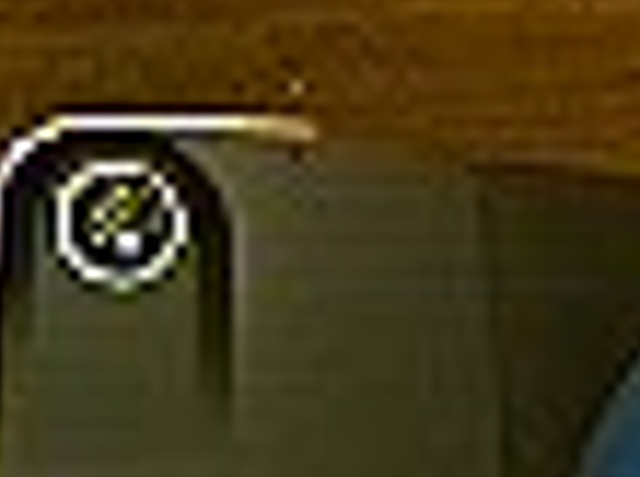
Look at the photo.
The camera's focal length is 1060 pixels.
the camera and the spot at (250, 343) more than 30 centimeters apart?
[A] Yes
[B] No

A

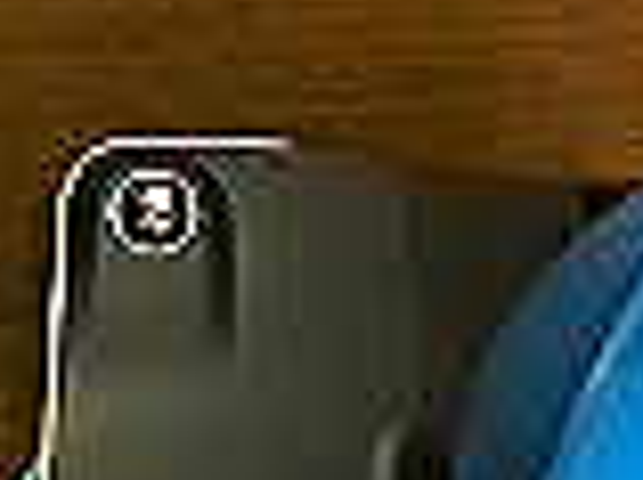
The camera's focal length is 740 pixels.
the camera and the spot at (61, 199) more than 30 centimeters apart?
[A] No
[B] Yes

B

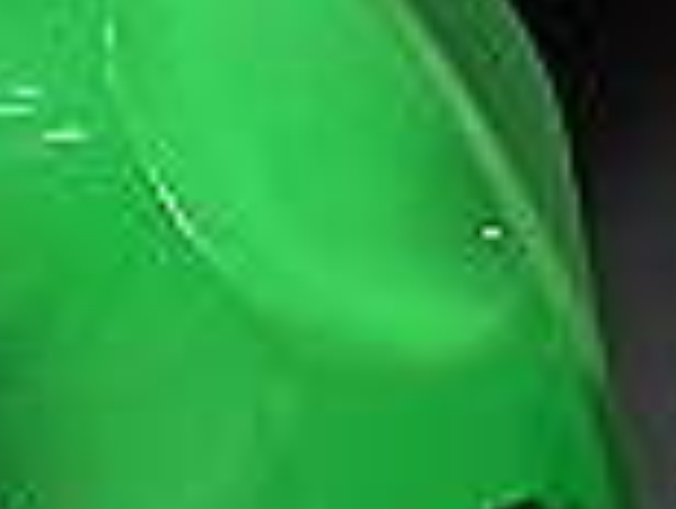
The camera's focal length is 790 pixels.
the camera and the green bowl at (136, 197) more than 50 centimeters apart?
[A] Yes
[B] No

B

